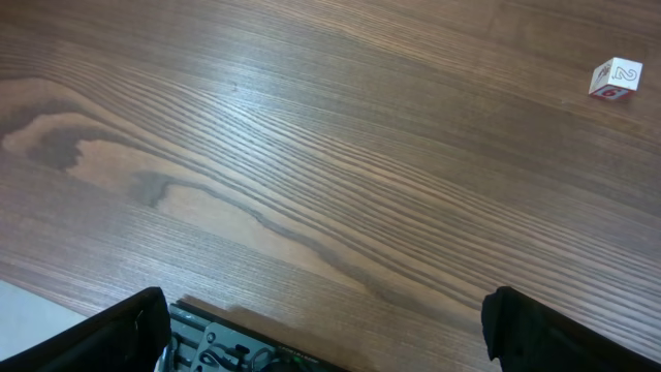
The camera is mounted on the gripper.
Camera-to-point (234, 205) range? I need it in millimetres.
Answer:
389 mm
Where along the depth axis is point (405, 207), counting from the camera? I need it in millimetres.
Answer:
375 mm
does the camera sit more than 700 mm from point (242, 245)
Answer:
nope
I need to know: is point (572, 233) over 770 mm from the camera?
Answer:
nope
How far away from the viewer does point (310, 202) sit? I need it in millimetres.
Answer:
383 mm
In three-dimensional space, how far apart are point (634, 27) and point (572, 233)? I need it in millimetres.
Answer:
246 mm
